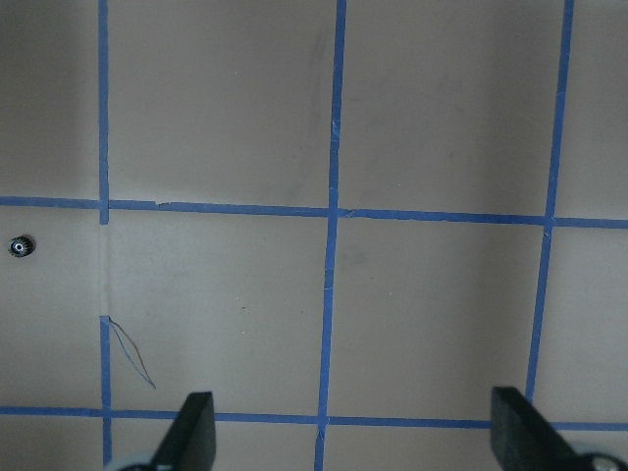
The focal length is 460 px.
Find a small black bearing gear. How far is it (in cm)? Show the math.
Position in the image: (23, 245)
Edges: (10, 246), (34, 246)
Span in pixels = 34 - 10 = 24 px
Real span ≈ 2.4 cm
Depth = focal length × real span / span in pixels = 460 × 2.4 / 24 = 46.0 cm
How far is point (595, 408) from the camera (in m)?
0.534
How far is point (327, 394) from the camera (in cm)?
52.5
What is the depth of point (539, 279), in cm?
51.2
